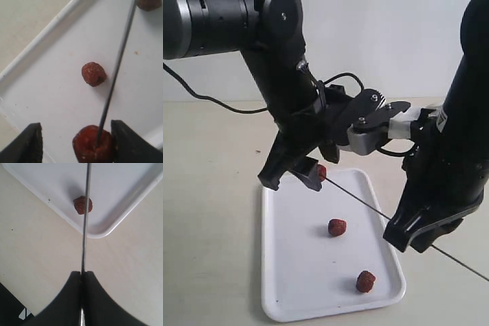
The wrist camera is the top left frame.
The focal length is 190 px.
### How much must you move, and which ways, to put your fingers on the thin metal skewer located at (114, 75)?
right 4.7 cm; up 0.4 cm; forward 11.4 cm

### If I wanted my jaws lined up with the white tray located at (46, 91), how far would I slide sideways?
left 3.6 cm

